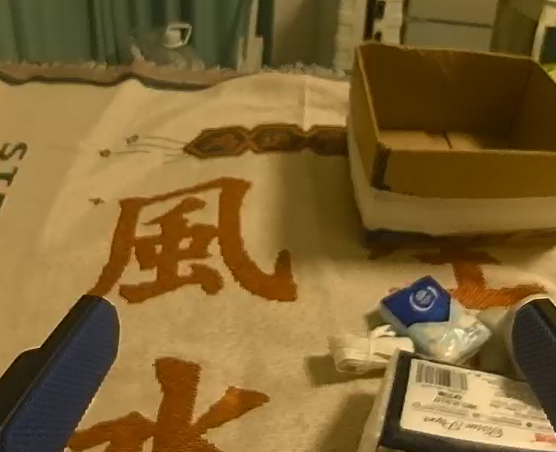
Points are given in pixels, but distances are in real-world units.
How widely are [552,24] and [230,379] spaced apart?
199.5 cm

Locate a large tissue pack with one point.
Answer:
(461, 427)

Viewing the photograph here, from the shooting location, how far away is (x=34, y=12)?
4.804 ft

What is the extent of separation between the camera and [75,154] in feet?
1.604

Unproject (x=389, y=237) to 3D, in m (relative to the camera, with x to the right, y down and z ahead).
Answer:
(0.094, 0.010, 0.393)

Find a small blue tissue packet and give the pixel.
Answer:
[418, 304]

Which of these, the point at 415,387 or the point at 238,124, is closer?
the point at 415,387

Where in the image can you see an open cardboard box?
[472, 143]

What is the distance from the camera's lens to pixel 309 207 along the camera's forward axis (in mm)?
437

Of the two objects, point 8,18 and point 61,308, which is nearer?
point 61,308

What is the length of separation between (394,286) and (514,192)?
126 mm

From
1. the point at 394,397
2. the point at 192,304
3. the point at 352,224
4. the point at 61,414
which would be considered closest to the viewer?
the point at 61,414

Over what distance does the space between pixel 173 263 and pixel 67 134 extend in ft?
0.803

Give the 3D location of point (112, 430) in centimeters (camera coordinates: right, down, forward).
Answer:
(-10.8, 13.4, 27.5)

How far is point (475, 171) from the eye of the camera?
0.338 metres

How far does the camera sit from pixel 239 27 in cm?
207.1

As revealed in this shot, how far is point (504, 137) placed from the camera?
0.521 m

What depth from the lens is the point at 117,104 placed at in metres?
0.558

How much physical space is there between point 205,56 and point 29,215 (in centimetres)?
195.6

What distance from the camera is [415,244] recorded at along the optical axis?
0.404 meters
